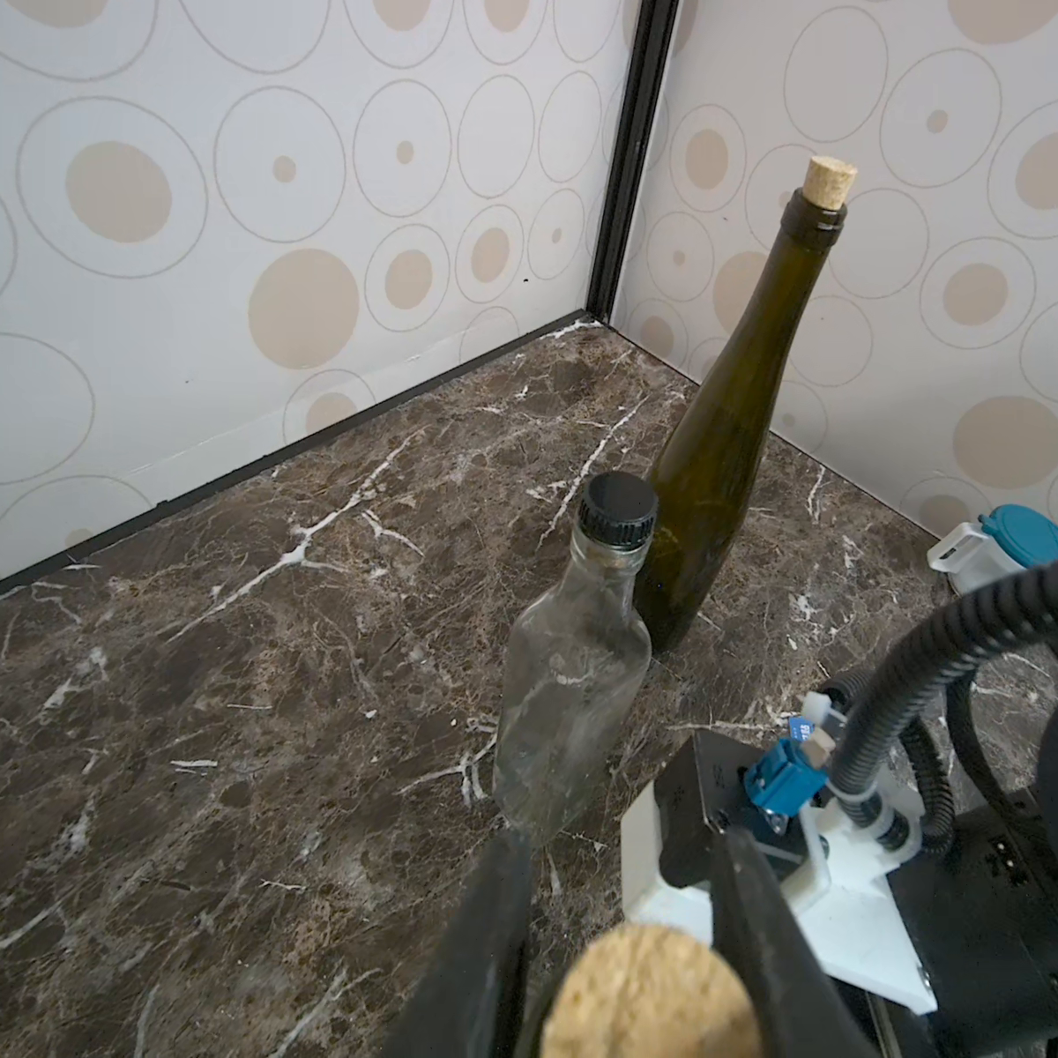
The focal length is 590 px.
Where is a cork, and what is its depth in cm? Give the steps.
Pixel: (651, 997)
Opposite edges: (559, 990), (744, 990)
Apparent span = 744 − 559 = 185 px
True span ≈ 2.0 cm
Distance from the camera = focal length × true span / apparent span = 590 × 2.0 / 185 = 6.4 cm
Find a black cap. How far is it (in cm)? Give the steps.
Pixel: (621, 504)
Opposite edges: (581, 501), (655, 517)
Apparent span = √((655 − 581)² + (517 − 501)²) = 76 px
True span ≈ 2.6 cm
Distance from the camera = focal length × true span / apparent span = 590 × 2.6 / 76 = 20.2 cm
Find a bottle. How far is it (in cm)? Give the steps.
Pixel: (580, 651)
Opposite edges: (512, 630), (640, 683)
Apparent span = √((640 − 512)² + (683 − 630)²) = 139 px
True span ≈ 6.2 cm
Distance from the camera = focal length × true span / apparent span = 590 × 6.2 / 139 = 26.3 cm
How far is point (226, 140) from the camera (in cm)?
41.4
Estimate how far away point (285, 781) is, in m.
0.376
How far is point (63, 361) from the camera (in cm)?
40.7
